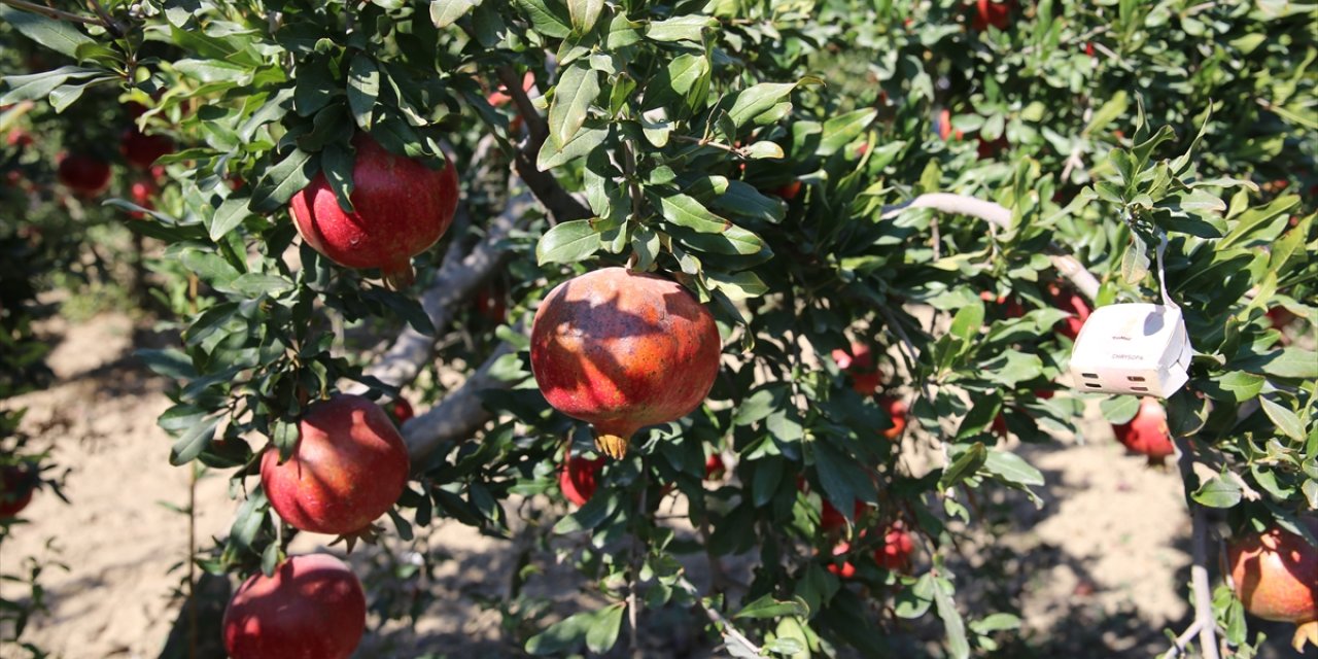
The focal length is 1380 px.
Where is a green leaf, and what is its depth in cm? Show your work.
Position in the image: (573, 102)
Edges: (556, 142), (587, 64)
Apparent size = √((587 - 556)² + (142 - 64)²) = 84 px
Physical size ≈ 4.0 cm
Distance = focal length × physical size / apparent size = 1380 × 4.0 / 84 = 65.7 cm
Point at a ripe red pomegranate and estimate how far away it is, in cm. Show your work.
Position in the image: (624, 352)
Edges: (531, 343), (717, 361)
Apparent size = √((717 - 531)² + (361 - 343)²) = 187 px
Physical size ≈ 9.4 cm
Distance = focal length × physical size / apparent size = 1380 × 9.4 / 187 = 69.4 cm
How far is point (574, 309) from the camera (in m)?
0.697
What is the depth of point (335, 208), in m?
0.749
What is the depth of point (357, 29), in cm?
76.0
